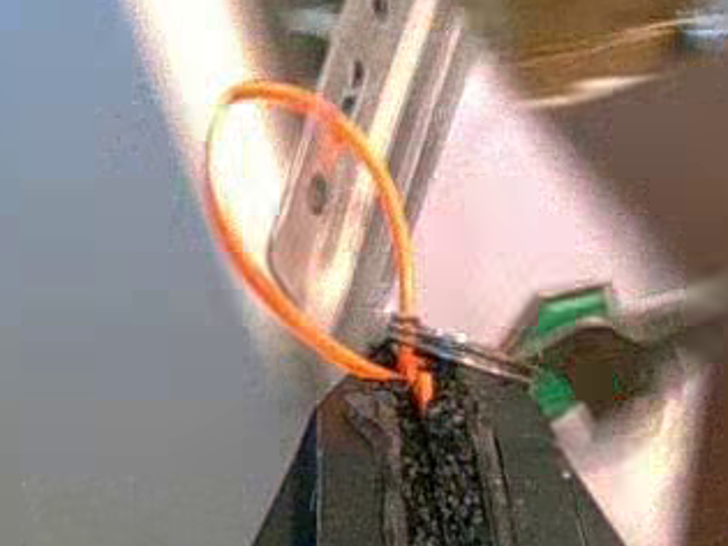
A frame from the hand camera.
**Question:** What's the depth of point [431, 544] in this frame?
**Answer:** 7.5 centimetres.

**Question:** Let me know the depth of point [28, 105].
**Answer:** 29.4 centimetres.

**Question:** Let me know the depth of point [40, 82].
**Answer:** 29.0 centimetres.

